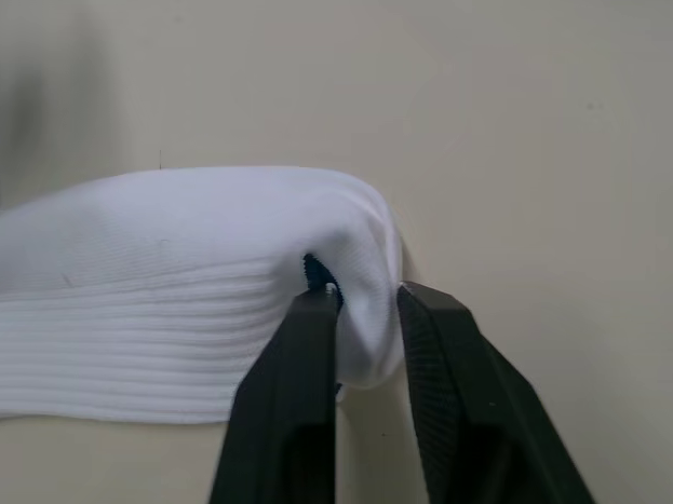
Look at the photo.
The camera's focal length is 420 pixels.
The nearer to the camera, of pixel <145, 242> and pixel <119, 119>, is pixel <145, 242>.
The camera is separated from pixel <170, 403> by 4.2 inches.
The distance between the lens and pixel <291, 370> is 2.5 inches.
The distance between the lens and pixel <37, 319> is 4.7 inches.
